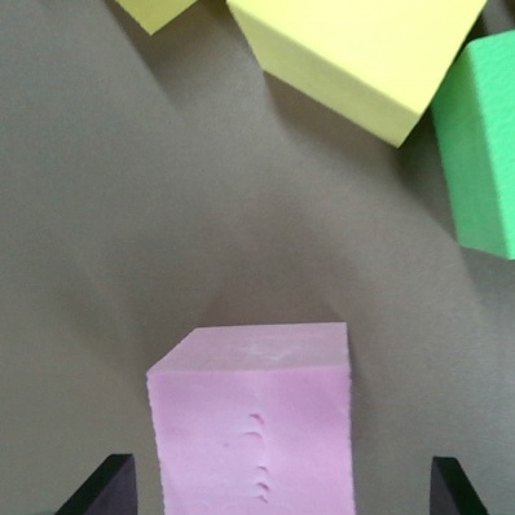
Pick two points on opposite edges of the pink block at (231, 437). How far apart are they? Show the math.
Actual span ≈ 6.0 cm
Endpoints: (155, 441), (349, 433)
Span in the image = √((349 − 155)² + (441 − 433)²) = 194 px
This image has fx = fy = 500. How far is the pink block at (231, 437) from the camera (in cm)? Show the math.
Distance = focal length × actual span ÷ span in the image = 500 × 6.0 ÷ 194 = 15.5 cm
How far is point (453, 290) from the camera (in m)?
0.21
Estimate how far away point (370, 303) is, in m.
0.21
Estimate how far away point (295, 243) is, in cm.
20.5
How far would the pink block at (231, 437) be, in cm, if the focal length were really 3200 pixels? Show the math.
Distance = focal length × actual span ÷ span in the image = 3200 × 6.0 ÷ 194 = 99.0 cm
